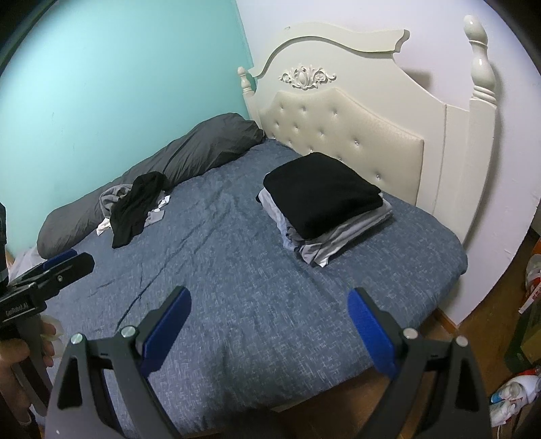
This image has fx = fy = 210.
Depth estimate for the point at (237, 314), please. Answer in centimeters. Roughly is fine. Answer in JSON.
Answer:
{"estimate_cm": 45}
Is the separation between the long dark grey pillow at (189, 152) and the camera under 52 cm? Answer in JSON.
Answer:
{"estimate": false}
In terms of distance from the camera, does the point at (378, 123) exceed the cream tufted headboard at (355, 135)? Answer in JSON.
Answer:
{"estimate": false}
